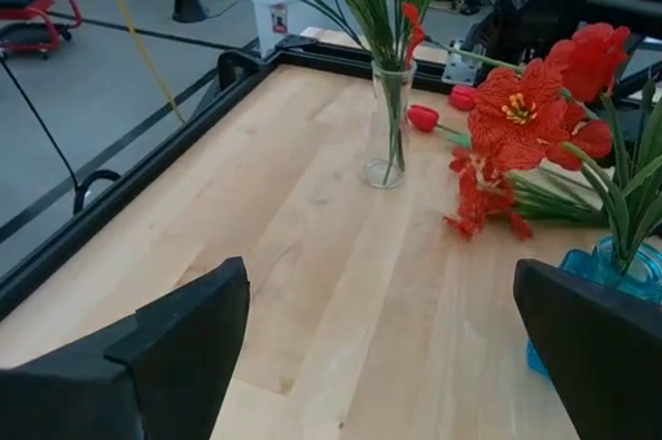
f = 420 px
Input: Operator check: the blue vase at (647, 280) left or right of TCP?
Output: right
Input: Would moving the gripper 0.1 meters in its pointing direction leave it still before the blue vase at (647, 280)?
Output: yes
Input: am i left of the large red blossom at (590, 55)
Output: yes
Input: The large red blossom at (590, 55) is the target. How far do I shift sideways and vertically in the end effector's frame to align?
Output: 102 millimeters right; 58 millimeters up
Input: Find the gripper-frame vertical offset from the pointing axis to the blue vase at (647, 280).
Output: 74 millimeters down
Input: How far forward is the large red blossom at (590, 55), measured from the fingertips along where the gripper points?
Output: around 106 millimeters
